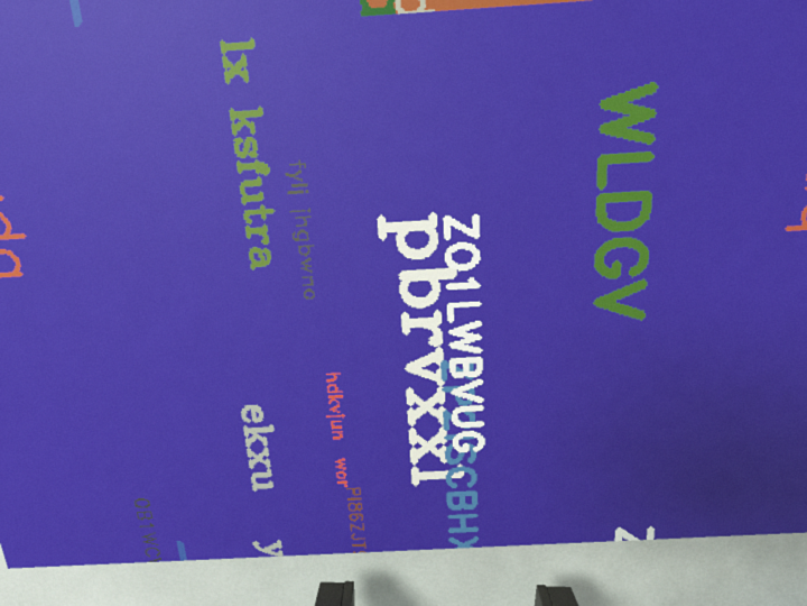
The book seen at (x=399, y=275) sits 0.07m from the gripper's fingertips.
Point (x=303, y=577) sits 0.04m from the gripper's fingertips.
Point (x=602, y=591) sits 0.04m from the gripper's fingertips.
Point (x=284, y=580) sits 0.04m from the gripper's fingertips.
